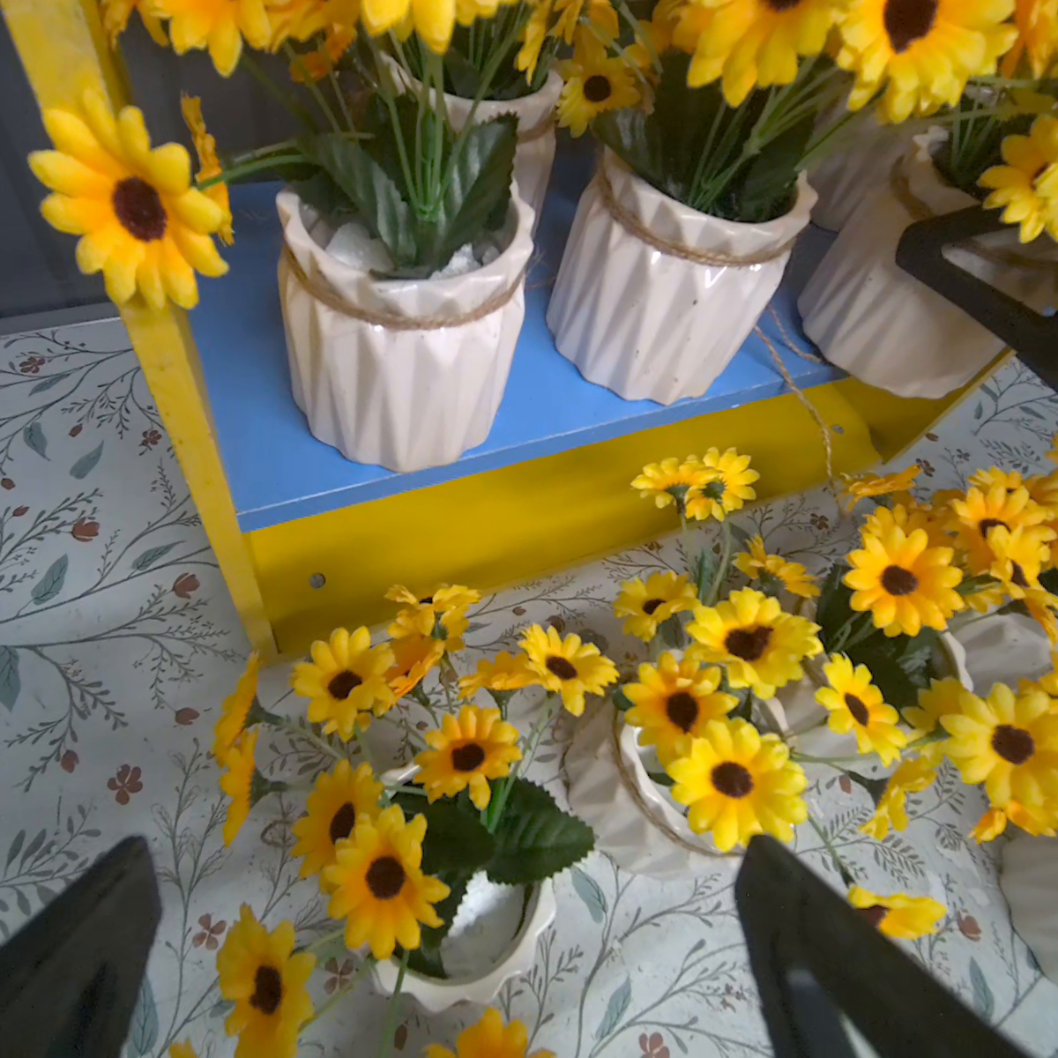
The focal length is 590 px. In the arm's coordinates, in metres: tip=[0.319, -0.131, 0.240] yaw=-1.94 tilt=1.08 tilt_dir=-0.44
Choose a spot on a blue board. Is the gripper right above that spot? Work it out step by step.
Blue board: pixel (288, 475)
Spot straight below the gripper: (404, 914)
Offset right in the picture ≈ -0.051 m
Offset up in the picture ≈ 0.136 m
Picture right, in the arm's axes = (cos(yaw), sin(yaw)) = (cos(-1.94), sin(-1.94)) = (-0.361, -0.933)
Picture up, in the arm's axes = (-sin(yaw), cos(yaw)) = (0.933, -0.361)
Move = offset right * picture right + offset up * picture up = -0.051 * (-0.361, -0.933) + 0.136 * (0.933, -0.361) = (0.145, -0.002) m
Goal = tip + move = (0.319, -0.131) + (0.145, -0.002) = (0.464, -0.133) m
Distance to move = sqrt(0.145^2 + (-0.002)^2) = 0.145 m
Lined up (within 0.02 m)? 0.145 >= 0.02, so no
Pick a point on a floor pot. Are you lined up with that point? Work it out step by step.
Floor pot: pixel (617, 799)
Spot straight below the gripper: (404, 914)
Offset right in the picture ≈ 0.100 m
Offset up in the picture ≈ 0.047 m
Picture right, in the arm's axes = (cos(yaw), sin(yaw)) = (cos(-1.94), sin(-1.94)) = (-0.361, -0.933)
Picture up, in the arm's axes = (-sin(yaw), cos(yaw)) = (0.933, -0.361)
Move = offset right * picture right + offset up * picture up = 0.100 * (-0.361, -0.933) + 0.047 * (0.933, -0.361) = (0.008, -0.110) m
Goal = tip + move = (0.319, -0.131) + (0.008, -0.110) = (0.327, -0.241) m
Distance to move = sqrt(0.008^2 + (-0.110)^2) = 0.110 m
Lined up (within 0.02 m)? 0.110 >= 0.02, so no
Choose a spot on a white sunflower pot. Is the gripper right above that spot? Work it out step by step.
White sunflower pot: pixel (670, 277)
Spot straight below the gripper: (404, 914)
Offset right in the picture ≈ 0.091 m
Offset up in the picture ≈ 0.192 m
Picture right, in the arm's axes = (cos(yaw), sin(yaw)) = (cos(-1.94), sin(-1.94)) = (-0.361, -0.933)
Picture up, in the arm's axes = (-sin(yaw), cos(yaw)) = (0.933, -0.361)
Move = offset right * picture right + offset up * picture up = 0.091 * (-0.361, -0.933) + 0.192 * (0.933, -0.361) = (0.146, -0.154) m
Goal = tip + move = (0.319, -0.131) + (0.146, -0.154) = (0.465, -0.285) m
Distance to move = sqrt(0.146^2 + (-0.154)^2) = 0.212 m
Lined up (within 0.02 m)? 0.212 >= 0.02, so no
